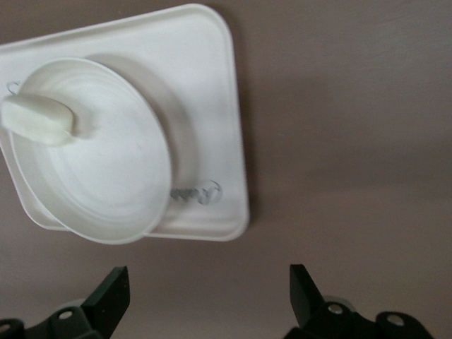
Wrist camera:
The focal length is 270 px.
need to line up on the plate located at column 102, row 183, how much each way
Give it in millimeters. left 135 mm, up 26 mm
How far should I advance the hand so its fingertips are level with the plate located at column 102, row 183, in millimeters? 163 mm
